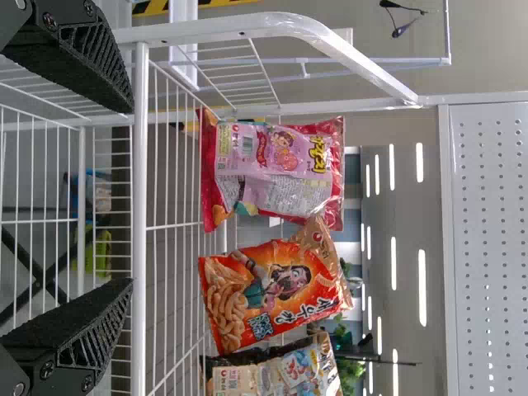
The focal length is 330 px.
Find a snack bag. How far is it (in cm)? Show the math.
Position in the image: (265, 290)
Opposite edges: (206, 308), (338, 260)
Size in pixels = √((338 - 206)² + (308 - 260)²) = 140 px
Real size ≈ 20.2 cm
Distance = focal length · real size / size in pixels = 330 · 20.2 / 140 = 47.6 cm
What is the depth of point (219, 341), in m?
0.479
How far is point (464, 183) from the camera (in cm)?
47.6
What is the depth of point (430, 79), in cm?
147.8
